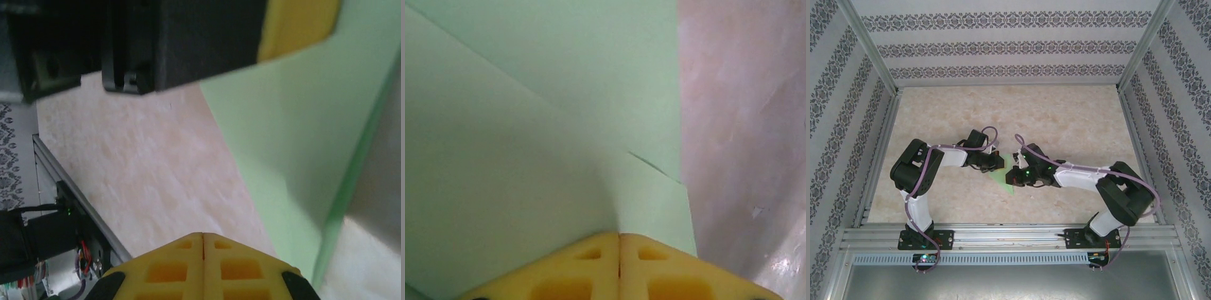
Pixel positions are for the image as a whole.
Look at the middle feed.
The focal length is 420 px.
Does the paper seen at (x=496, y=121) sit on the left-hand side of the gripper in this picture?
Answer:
yes
